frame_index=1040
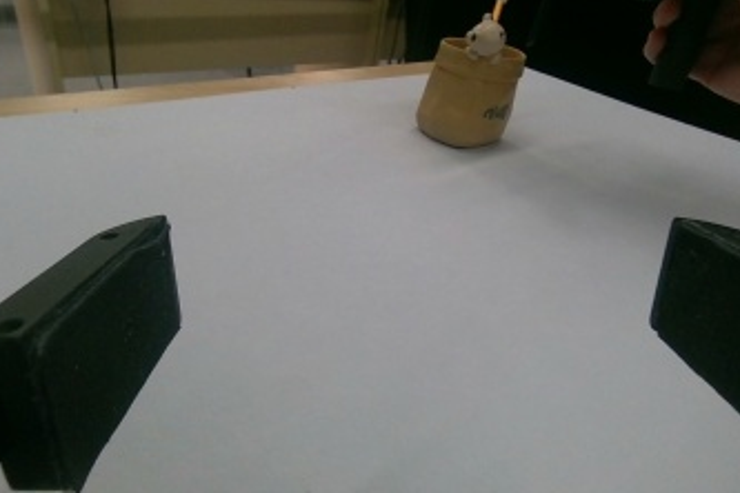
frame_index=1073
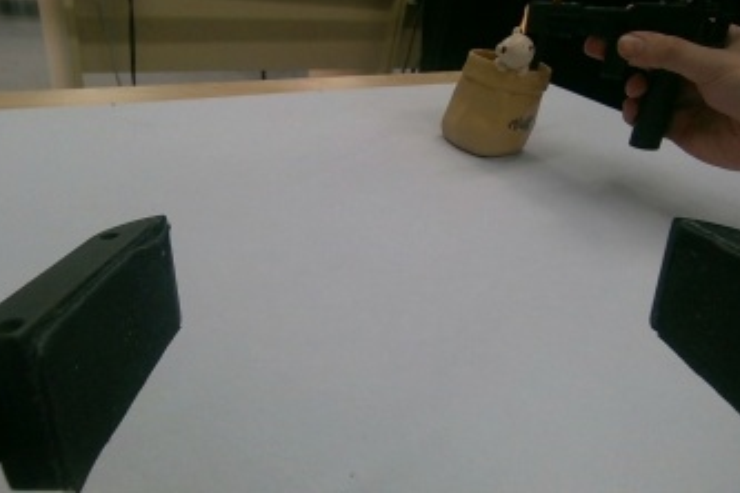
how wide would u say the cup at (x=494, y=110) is 7.3 centimeters
